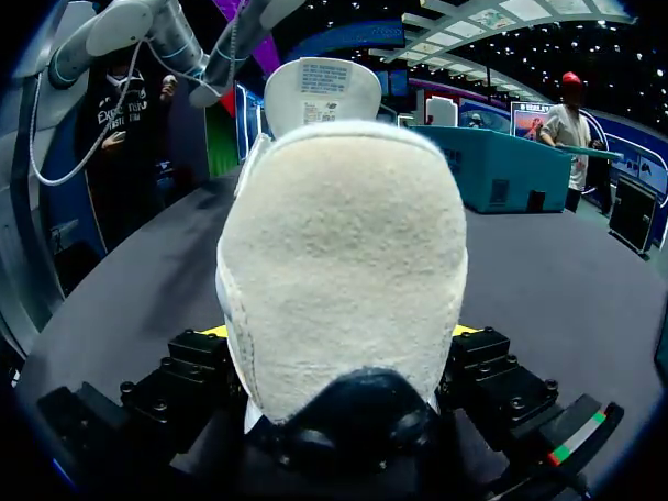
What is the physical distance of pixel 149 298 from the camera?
0.167 metres

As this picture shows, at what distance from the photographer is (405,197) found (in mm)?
49

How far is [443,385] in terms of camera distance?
0.244 feet

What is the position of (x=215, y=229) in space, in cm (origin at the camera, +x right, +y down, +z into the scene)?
(-16.9, -2.9, 30.3)

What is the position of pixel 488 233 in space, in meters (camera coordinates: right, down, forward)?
(0.209, -0.020, 0.266)

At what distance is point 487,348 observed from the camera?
0.211 feet

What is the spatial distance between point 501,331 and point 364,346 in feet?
0.466

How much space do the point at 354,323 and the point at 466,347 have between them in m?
0.049

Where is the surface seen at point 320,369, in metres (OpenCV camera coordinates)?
(-0.003, 0.030, 0.052)

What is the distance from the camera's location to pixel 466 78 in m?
5.442

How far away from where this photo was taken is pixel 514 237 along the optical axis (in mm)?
251

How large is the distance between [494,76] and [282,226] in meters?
9.558

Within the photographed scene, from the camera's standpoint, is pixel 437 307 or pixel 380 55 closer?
pixel 437 307

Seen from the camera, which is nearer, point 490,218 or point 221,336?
point 221,336

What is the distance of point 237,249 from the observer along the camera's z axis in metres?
0.053

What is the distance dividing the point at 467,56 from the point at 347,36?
4.121m

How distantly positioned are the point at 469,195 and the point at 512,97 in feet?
30.547

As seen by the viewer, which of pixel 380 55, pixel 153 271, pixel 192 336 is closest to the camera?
pixel 192 336

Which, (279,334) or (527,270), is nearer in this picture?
(279,334)

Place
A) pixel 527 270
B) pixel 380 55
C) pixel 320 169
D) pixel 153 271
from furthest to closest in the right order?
pixel 380 55 > pixel 153 271 > pixel 527 270 > pixel 320 169

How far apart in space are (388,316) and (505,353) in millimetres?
58

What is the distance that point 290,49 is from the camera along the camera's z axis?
5146 mm

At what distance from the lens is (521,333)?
122 mm
